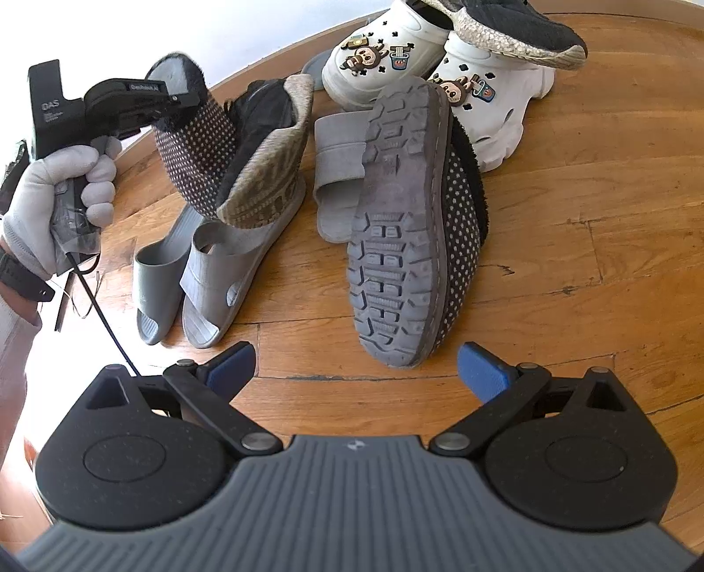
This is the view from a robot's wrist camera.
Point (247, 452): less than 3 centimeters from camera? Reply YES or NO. NO
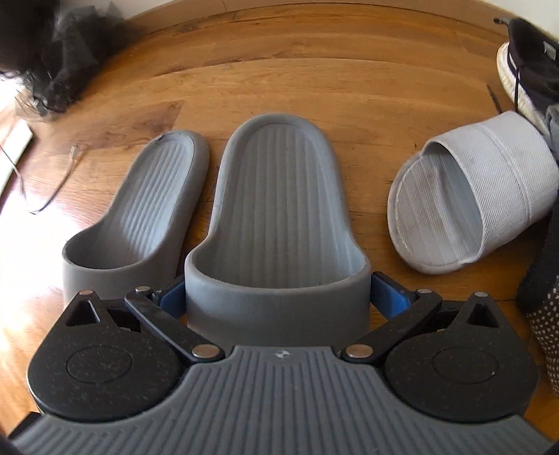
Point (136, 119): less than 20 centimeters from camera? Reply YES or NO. NO
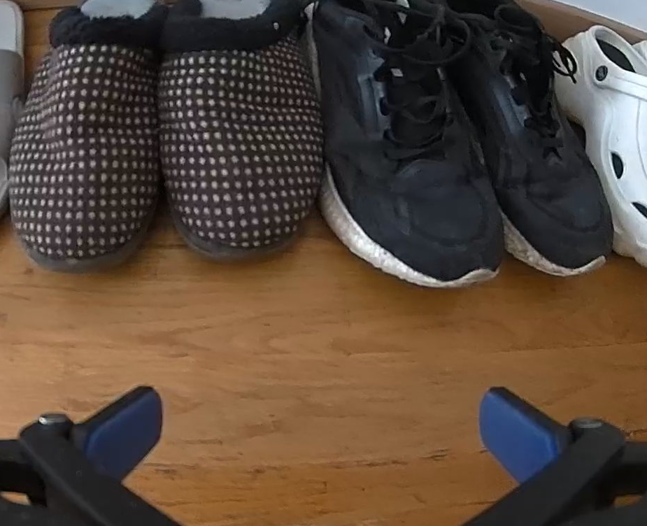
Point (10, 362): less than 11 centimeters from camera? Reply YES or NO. NO
